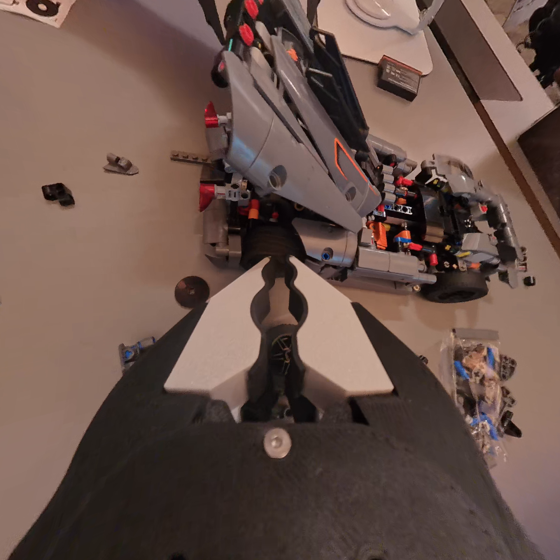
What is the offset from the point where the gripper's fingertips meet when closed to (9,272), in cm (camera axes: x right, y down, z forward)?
(-17.9, 1.0, 0.2)

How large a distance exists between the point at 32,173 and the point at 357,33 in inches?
15.99

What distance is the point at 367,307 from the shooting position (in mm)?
203

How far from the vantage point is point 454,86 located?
1.089 feet

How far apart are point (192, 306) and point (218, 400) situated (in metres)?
0.121

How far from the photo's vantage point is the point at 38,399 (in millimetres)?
139

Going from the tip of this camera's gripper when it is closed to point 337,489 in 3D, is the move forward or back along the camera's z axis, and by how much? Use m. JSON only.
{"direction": "back", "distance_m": 0.109}

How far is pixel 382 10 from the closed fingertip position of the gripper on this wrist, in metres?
0.432

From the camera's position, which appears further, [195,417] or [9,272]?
[9,272]

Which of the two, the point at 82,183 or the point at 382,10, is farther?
the point at 382,10

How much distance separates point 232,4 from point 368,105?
0.743 ft

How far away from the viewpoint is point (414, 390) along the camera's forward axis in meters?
0.064

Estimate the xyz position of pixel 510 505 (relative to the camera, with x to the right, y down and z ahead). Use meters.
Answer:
(0.175, 0.171, 0.178)

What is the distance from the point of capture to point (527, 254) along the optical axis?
26.3 cm

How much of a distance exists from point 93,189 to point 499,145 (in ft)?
1.541

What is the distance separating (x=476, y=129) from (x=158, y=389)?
448 millimetres

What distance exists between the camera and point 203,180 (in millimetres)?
154

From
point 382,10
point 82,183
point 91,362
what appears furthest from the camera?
point 382,10

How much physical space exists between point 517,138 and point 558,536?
434 mm

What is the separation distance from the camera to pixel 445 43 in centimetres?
36.4

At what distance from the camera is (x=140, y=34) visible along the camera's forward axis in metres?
0.239

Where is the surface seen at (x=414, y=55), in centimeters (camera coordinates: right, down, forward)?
(18.8, -31.3, 32.7)

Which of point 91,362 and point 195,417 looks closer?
point 195,417

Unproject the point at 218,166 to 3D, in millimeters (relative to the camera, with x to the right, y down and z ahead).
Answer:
(-41, -75, 155)

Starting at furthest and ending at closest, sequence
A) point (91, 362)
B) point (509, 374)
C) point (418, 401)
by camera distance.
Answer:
point (509, 374)
point (91, 362)
point (418, 401)

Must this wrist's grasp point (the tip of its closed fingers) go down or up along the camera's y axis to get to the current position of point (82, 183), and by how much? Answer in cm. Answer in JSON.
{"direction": "up", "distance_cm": 6.0}

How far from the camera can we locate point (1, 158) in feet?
0.574
